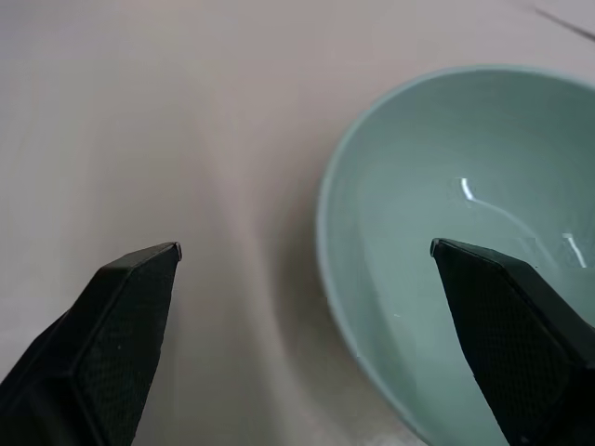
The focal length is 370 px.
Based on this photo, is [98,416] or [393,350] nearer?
[98,416]

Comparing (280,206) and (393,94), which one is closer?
(393,94)

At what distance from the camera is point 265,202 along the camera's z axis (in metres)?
0.157

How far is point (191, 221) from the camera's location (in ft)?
0.503

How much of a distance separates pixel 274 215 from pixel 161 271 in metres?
0.072

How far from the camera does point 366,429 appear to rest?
12.1cm

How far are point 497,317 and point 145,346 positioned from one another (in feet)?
0.237

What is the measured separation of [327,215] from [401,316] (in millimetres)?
51

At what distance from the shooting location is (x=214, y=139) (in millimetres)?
170

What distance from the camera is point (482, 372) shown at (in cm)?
7.8

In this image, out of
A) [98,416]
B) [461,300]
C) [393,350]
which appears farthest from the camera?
[393,350]

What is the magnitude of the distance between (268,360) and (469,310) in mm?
74

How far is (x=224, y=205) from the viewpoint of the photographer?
0.513ft

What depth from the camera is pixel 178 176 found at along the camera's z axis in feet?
0.531

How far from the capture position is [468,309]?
3.35 inches

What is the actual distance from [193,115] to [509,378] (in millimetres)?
161

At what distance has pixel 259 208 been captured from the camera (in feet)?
0.511

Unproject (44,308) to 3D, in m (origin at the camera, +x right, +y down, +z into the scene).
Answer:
(-0.091, 0.031, 0.132)

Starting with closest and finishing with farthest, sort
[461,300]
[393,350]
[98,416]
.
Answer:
[98,416]
[461,300]
[393,350]

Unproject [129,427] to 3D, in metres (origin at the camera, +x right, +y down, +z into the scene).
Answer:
(-0.031, 0.039, 0.069)

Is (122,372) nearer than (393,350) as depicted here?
Yes

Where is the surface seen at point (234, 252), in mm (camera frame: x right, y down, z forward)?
(-23, 12, 148)
